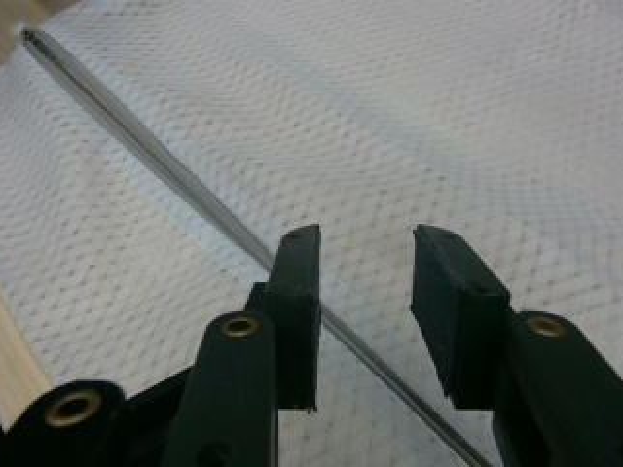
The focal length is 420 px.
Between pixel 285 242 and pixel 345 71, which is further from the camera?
pixel 345 71

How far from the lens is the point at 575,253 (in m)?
0.15

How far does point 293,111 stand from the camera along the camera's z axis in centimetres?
20.4

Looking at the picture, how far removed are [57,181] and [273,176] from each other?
0.10 metres

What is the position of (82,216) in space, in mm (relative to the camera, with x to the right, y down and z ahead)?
(-98, -7, 186)

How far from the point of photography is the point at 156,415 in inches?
2.59

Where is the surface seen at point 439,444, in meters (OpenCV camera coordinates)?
(0.036, 0.060, 0.117)

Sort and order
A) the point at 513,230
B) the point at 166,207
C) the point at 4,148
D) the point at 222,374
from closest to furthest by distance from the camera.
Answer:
the point at 222,374, the point at 513,230, the point at 166,207, the point at 4,148

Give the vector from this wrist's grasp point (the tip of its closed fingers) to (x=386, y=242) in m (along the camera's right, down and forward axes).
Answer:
(0.015, -0.003, 0.054)

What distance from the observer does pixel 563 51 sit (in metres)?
0.21

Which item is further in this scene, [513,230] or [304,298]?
[513,230]

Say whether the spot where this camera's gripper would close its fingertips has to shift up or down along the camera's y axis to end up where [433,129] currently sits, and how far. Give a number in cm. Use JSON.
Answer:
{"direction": "up", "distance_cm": 5.5}

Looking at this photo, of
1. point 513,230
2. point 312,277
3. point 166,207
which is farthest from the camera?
point 166,207

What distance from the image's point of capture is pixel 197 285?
166 millimetres

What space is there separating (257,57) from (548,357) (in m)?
0.21

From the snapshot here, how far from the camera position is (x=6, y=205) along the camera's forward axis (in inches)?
7.65

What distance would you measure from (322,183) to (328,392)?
0.279 ft

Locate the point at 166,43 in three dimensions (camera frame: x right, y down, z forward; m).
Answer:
(-0.081, -0.106, 0.239)

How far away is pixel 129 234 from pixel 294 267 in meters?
0.12

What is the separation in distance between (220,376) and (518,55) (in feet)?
0.73

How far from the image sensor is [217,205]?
0.18m

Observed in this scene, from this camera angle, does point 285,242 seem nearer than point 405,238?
Yes

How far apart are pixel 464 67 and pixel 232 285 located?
0.516ft

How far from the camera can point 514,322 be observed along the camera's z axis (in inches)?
2.65

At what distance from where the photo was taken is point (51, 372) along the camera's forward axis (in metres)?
0.16

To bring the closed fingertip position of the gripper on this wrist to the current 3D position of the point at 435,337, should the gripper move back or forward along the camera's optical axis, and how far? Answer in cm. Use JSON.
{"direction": "back", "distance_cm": 3.1}

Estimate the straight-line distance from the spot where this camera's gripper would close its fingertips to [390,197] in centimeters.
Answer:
6.9
